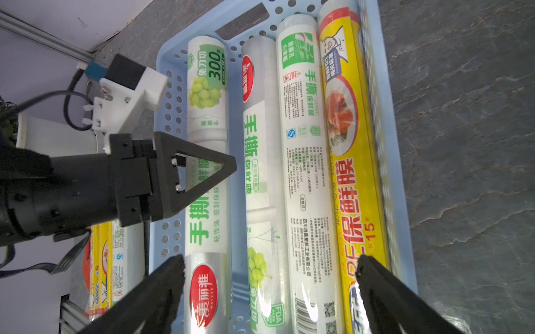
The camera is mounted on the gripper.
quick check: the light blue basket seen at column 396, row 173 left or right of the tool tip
right

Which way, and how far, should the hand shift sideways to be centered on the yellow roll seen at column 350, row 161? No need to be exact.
right 3 inches

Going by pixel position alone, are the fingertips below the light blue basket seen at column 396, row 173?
yes

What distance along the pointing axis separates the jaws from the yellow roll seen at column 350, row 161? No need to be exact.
3 inches

